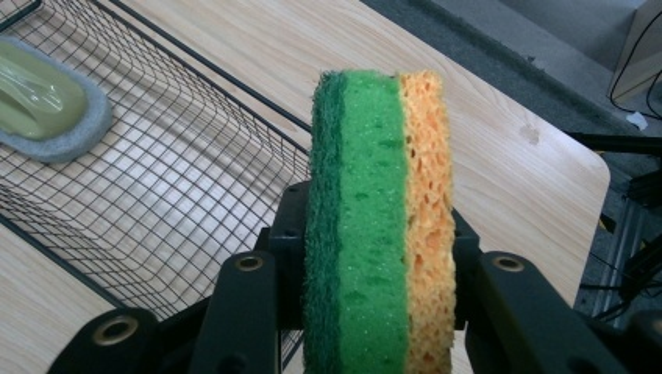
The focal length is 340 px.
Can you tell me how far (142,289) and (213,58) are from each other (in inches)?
8.70

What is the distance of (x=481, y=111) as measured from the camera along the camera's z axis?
369mm

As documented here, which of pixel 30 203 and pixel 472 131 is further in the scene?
pixel 472 131

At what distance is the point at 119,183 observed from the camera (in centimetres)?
27.9

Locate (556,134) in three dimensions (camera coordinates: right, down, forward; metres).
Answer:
(0.253, -0.058, 0.377)

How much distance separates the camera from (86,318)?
0.247 metres

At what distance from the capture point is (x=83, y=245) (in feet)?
0.859

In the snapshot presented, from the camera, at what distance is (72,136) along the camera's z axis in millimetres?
265

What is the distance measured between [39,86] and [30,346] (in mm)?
188

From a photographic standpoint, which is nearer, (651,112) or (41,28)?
(41,28)

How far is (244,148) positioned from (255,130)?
2.1cm

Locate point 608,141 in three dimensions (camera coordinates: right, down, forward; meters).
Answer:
(0.811, -0.134, 0.983)

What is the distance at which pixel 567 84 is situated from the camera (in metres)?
1.225

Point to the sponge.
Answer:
[378, 226]

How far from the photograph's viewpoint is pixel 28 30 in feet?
1.006

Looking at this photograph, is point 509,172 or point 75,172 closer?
point 75,172

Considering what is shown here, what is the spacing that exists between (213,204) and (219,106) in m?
0.095

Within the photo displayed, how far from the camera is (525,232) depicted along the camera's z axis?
1.084 ft
